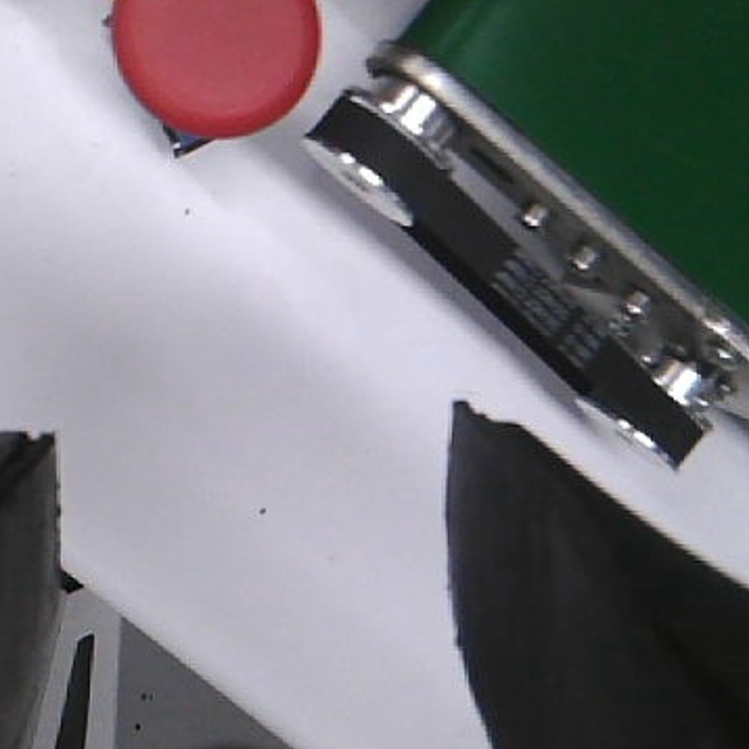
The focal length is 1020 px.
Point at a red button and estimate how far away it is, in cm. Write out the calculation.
Location: (214, 9)
Endpoints: (114, 32), (319, 32)
Span in the image = 319 - 114 = 205 px
Actual span ≈ 3.7 cm
Depth = focal length · actual span / span in the image = 1020 · 3.7 / 205 = 18.4 cm
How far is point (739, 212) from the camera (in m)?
0.204
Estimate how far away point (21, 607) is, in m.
0.105
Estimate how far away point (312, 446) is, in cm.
26.9
